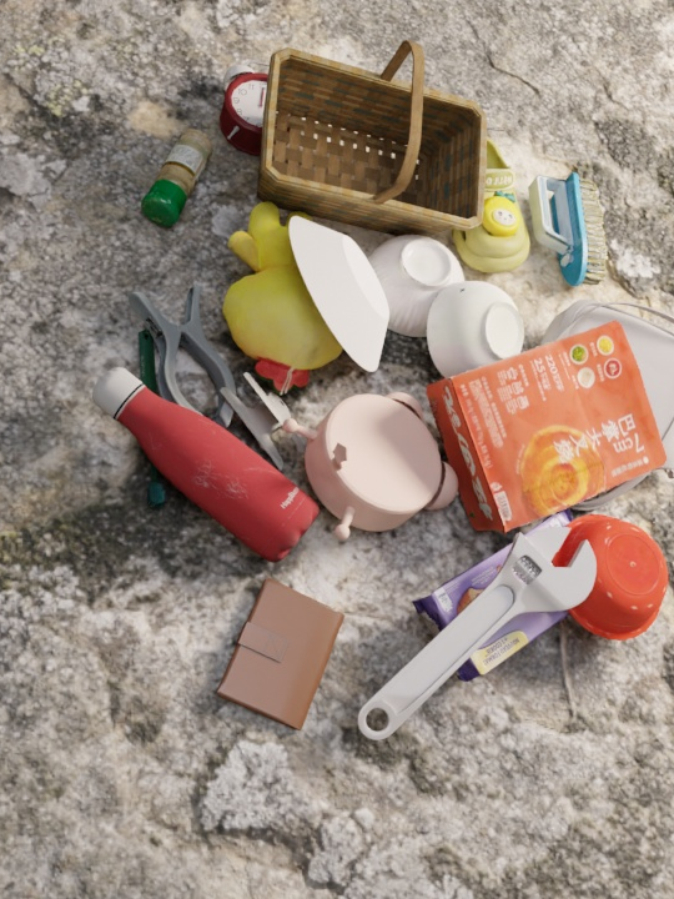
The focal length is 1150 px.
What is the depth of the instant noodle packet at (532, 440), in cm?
116.4
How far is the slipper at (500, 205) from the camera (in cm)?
130.3
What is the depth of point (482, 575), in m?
1.10
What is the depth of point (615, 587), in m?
1.10
